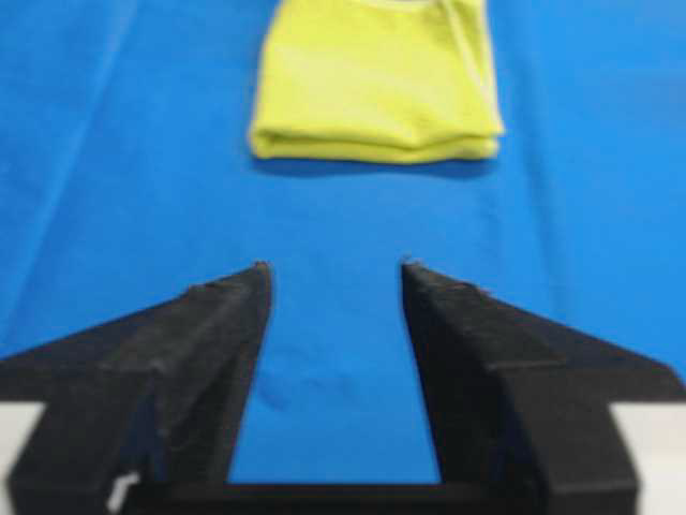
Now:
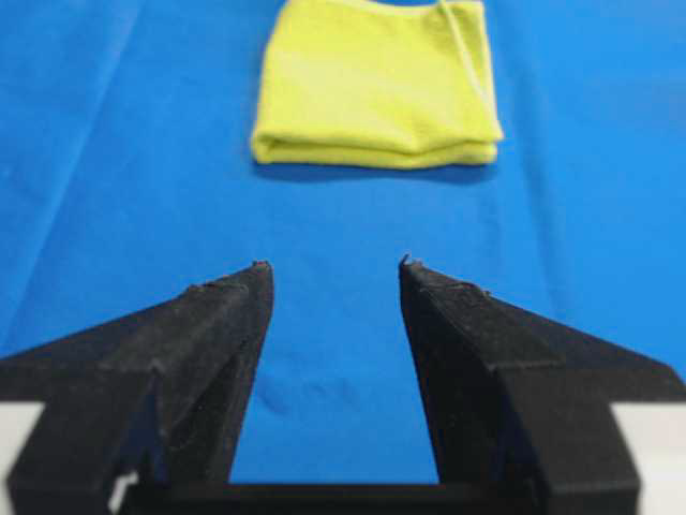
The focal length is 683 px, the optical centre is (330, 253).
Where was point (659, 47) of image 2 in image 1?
[661, 40]
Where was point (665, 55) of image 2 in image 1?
[666, 47]
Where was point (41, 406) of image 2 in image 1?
on the gripper
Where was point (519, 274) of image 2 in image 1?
[519, 269]
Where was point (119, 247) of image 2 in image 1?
[117, 244]
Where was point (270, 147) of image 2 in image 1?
[269, 142]
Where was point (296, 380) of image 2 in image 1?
[295, 377]
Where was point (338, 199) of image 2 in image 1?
[337, 194]
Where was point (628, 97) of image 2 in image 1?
[629, 90]
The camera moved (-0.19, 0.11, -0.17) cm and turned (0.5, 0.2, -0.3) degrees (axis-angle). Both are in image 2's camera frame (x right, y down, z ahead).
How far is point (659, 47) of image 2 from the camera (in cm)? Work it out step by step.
Same point in image 1: (661, 40)
Lens distortion: small
Corrected for the turn = (661, 40) rotated by (-0.5, -0.2, 0.3) degrees = (658, 49)
Parallax in y = 49 - 47 = 2 px, too small to triangulate
Estimated depth ≈ 47.8 cm
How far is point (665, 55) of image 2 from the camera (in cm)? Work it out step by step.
Same point in image 1: (666, 47)
Lens distortion: small
Corrected for the turn = (666, 47) rotated by (-0.5, -0.2, 0.3) degrees = (663, 56)
Parallax in x = 663 - 665 = -2 px, too small to triangulate
Estimated depth ≈ 47.3 cm
